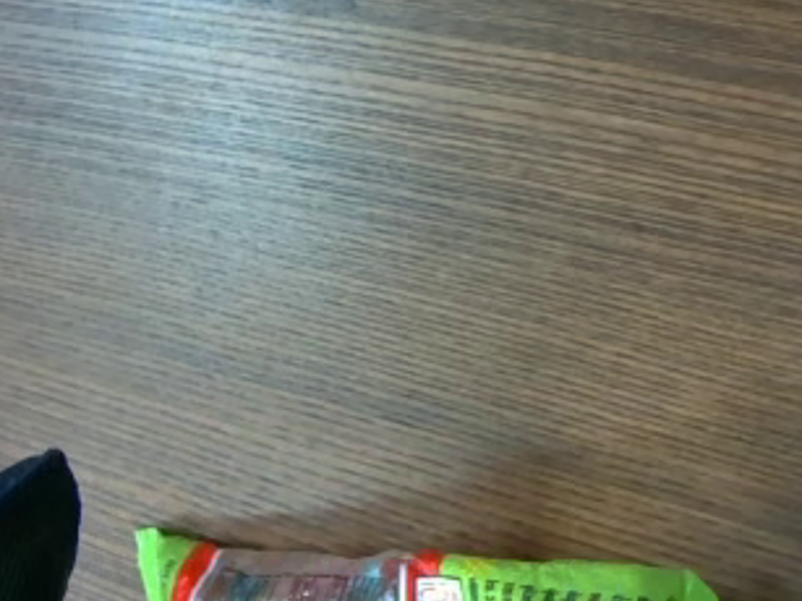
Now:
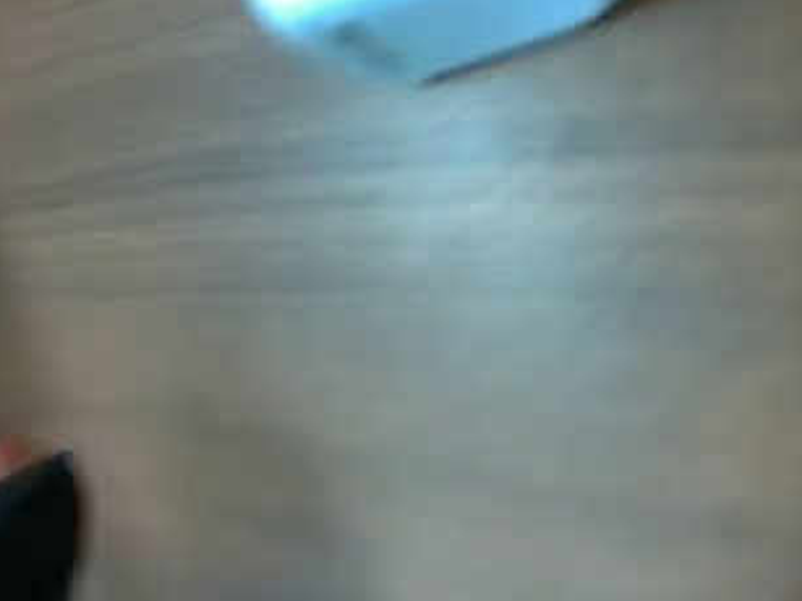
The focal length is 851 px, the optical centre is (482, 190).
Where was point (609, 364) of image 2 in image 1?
[307, 238]
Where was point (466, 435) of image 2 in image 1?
[136, 295]
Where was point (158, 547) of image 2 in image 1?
out of view
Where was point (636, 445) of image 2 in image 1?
[318, 325]
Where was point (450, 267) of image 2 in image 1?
[153, 110]
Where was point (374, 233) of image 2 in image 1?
[71, 58]
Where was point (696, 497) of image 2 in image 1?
[369, 384]
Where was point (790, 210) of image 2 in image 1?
[519, 108]
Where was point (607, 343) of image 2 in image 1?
[309, 216]
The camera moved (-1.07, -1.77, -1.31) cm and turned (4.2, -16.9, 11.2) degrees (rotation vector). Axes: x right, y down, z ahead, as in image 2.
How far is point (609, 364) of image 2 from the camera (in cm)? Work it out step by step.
Same point in image 1: (307, 238)
Lens distortion: small
Without the rotation = (307, 238) rotated by (-4.2, 16.9, -11.2) degrees = (577, 308)
Disparity in y = 308 - 364 = -56 px
Pixels from centre = 308 - 190 = 118 px
Depth = (focal length * move down - pixels from centre * move ahead) / disparity = (851 * (-1.77) - 118 * (-1.31)) / (-56) = (-1506.27 - (-154.58)) / (-56) = -1351.69 / (-56) = 24.1 cm
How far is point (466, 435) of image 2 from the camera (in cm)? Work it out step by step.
Same point in image 1: (136, 295)
Lens distortion: small
Without the rotation = (136, 295) rotated by (-4.2, 16.9, -11.2) degrees = (431, 388)
Disparity in y = 388 - 435 = -47 px
Pixels from centre = 388 - 190 = 198 px
Depth = (focal length * move down - pixels from centre * move ahead) / disparity = (851 * (-1.77) - 198 * (-1.31)) / (-47) = (-1506.27 - (-259.38)) / (-47) = -1246.89 / (-47) = 26.5 cm
